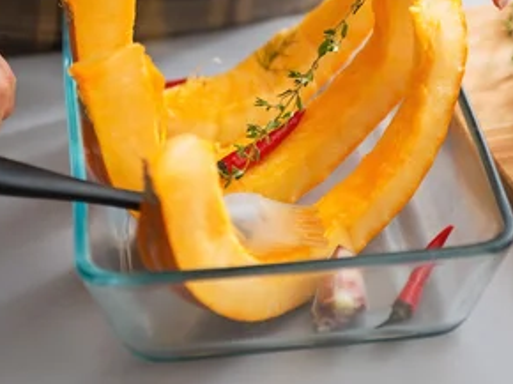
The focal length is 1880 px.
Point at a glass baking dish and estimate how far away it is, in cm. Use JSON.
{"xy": [381, 262], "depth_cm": 89.1}
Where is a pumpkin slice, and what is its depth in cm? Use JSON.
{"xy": [344, 200], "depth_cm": 98.3}
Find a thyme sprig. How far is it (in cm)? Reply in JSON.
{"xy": [299, 84], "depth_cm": 102.1}
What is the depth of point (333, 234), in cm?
96.2
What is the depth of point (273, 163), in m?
1.006
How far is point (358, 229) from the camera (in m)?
0.970
